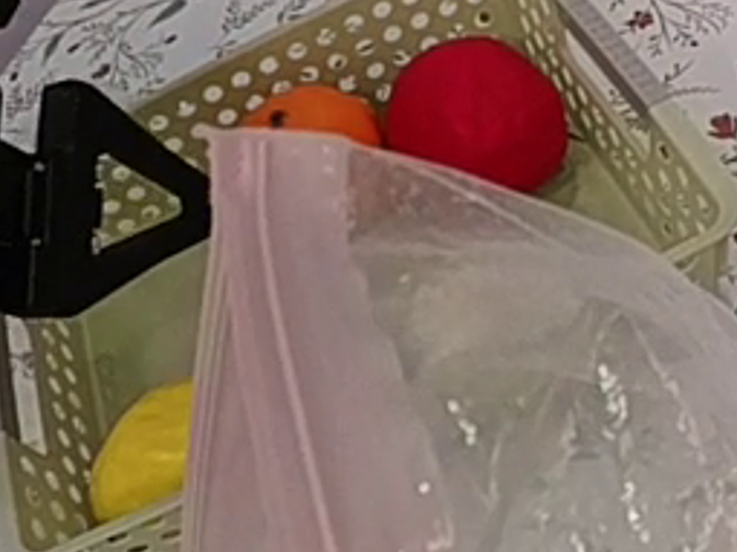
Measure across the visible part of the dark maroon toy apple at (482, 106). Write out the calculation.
Actual size: about 7.7 cm
Opposite edges: (396, 79), (569, 135)
Size in pixels = sqrt((569 - 396)^2 + (135 - 79)^2) = 182 px
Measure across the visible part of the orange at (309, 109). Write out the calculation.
Actual size: about 5.0 cm
Opposite edges: (267, 102), (375, 120)
Size in pixels = sqrt((375 - 267)^2 + (120 - 102)^2) = 109 px
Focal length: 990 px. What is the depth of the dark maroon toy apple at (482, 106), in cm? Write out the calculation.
Distance from the camera = focal length * actual size / size in pixels = 990 * 7.7 / 182 = 41.9 cm
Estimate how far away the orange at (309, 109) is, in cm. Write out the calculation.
Distance from the camera = focal length * actual size / size in pixels = 990 * 5.0 / 109 = 45.4 cm
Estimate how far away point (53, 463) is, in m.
0.40
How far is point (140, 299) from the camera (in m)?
0.49
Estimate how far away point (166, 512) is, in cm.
34.2
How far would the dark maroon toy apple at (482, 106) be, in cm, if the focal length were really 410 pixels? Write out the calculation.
Distance from the camera = focal length * actual size / size in pixels = 410 * 7.7 / 182 = 17.3 cm
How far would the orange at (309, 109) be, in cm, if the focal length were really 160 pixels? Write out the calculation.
Distance from the camera = focal length * actual size / size in pixels = 160 * 5.0 / 109 = 7.3 cm
